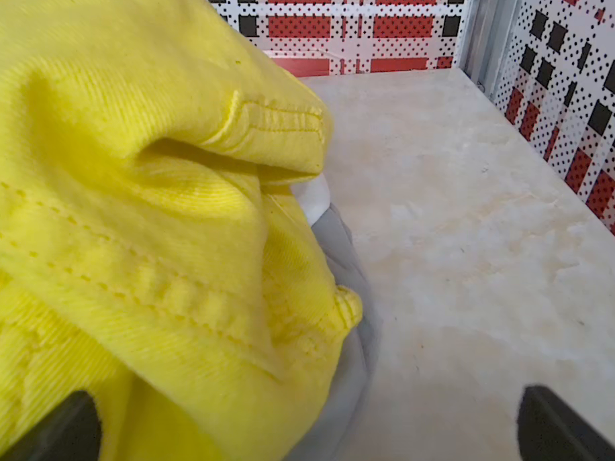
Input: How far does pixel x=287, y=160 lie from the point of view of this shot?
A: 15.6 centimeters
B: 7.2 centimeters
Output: A
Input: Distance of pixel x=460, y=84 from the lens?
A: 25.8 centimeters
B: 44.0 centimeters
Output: B
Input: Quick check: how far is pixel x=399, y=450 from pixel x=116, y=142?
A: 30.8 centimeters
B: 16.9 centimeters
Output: B
